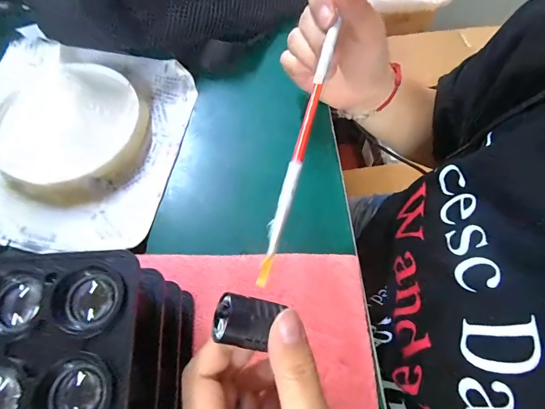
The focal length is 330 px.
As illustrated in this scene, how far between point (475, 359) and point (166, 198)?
0.235 metres

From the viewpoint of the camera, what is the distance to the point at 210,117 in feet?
0.991

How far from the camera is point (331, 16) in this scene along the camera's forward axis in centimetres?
20.7

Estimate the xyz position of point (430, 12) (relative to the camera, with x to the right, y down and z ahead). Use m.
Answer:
(0.493, -0.599, 1.034)

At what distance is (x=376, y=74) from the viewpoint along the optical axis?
28.3cm

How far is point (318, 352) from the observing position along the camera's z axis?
213 mm

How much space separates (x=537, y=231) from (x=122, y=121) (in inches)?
12.24

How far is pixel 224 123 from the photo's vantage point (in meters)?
0.307

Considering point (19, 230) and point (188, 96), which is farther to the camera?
point (188, 96)

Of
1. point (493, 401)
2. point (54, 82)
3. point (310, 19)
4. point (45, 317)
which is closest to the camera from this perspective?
point (45, 317)

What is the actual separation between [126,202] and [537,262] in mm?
284

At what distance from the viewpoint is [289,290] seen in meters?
0.227

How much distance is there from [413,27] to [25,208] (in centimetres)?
120.8

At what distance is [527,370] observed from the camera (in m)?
0.173

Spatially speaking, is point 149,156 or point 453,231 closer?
point 453,231

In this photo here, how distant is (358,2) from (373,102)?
10.2 centimetres

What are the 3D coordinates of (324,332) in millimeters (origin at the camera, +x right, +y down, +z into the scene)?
(35, 86, 218)

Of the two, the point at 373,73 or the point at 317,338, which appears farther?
the point at 373,73

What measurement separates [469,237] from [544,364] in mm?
81

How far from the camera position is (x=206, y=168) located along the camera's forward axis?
28.5 centimetres

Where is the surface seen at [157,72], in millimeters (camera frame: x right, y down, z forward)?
(-111, -126, 313)

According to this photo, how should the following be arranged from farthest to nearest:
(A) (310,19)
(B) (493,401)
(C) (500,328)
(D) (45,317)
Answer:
(A) (310,19), (C) (500,328), (B) (493,401), (D) (45,317)

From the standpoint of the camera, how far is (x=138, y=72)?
1.022 ft
